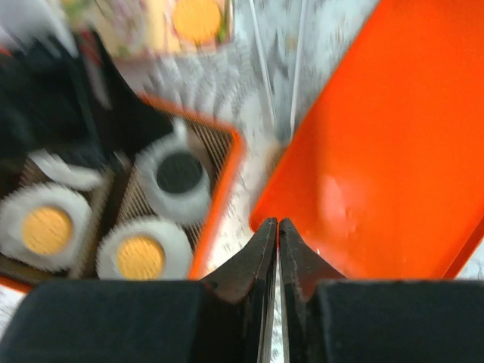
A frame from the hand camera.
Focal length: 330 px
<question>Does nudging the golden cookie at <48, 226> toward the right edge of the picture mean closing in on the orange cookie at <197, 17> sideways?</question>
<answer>yes</answer>
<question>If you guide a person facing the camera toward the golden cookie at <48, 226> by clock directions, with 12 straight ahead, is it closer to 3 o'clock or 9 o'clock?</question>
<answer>3 o'clock</answer>
